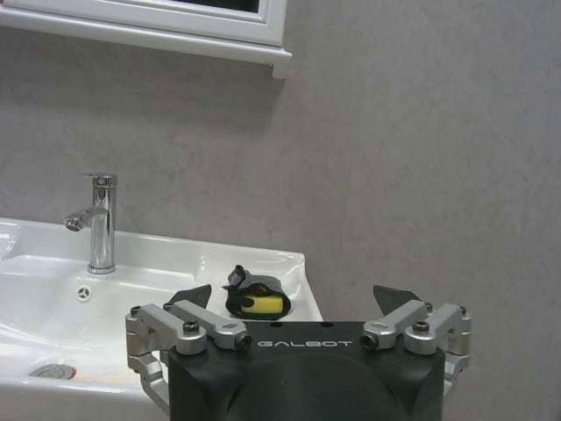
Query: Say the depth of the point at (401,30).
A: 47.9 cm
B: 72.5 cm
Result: B
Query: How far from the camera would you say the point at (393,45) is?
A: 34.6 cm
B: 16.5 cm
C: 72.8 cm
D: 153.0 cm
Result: C
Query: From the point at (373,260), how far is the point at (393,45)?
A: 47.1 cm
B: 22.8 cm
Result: A
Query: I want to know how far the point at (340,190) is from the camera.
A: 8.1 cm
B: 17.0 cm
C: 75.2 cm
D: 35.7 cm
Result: C
